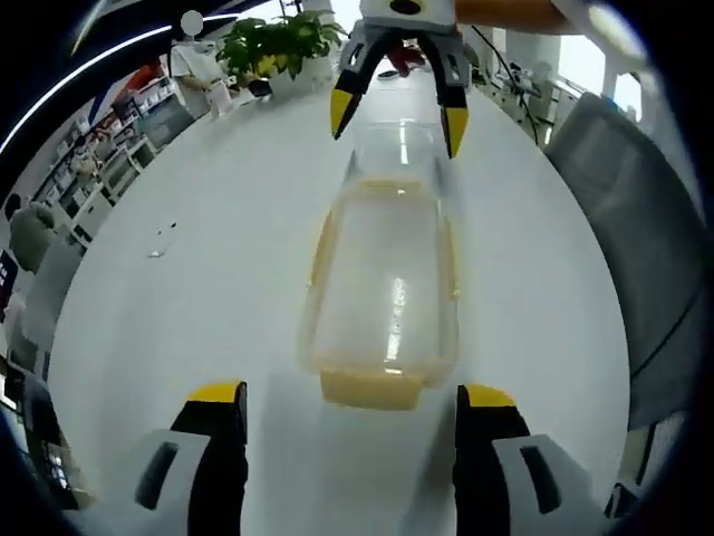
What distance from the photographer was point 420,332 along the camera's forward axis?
0.525ft

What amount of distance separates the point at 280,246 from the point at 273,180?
12.5 cm

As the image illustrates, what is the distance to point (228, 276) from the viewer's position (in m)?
0.212

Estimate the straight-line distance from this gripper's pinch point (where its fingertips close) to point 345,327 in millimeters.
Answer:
48

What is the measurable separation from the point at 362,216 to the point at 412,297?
0.319 ft

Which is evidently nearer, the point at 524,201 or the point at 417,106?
the point at 524,201

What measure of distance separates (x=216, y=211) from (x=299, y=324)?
21.6cm

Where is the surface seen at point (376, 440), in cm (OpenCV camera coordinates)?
(1.5, 10.6, 12.6)

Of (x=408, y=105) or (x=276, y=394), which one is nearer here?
(x=276, y=394)

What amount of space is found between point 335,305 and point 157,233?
13.43 inches

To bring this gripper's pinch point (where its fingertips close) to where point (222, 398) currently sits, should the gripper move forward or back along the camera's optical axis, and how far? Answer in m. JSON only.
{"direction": "back", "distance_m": 0.047}

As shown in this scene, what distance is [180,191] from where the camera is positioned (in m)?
0.346

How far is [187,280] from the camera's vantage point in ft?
0.718

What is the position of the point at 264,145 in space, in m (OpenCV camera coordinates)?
(-0.162, -0.237, 0.361)

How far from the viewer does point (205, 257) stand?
0.232m

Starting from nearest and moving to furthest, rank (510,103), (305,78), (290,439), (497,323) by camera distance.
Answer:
(290,439)
(497,323)
(305,78)
(510,103)

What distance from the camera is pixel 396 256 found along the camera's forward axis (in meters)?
0.196

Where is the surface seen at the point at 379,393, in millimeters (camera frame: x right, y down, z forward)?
(16, 74, 136)

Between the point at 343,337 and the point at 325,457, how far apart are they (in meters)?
0.088

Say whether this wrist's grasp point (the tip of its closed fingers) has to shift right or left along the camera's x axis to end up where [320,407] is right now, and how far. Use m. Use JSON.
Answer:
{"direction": "left", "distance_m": 0.020}

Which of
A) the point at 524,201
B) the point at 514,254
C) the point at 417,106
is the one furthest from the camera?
the point at 417,106

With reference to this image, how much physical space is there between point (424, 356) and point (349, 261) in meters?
0.098

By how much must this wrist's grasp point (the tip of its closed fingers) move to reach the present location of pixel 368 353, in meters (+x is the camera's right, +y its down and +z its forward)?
(0.013, 0.003, 0.033)

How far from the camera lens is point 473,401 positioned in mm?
85

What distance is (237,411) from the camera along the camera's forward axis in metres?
0.073

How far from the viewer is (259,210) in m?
0.257
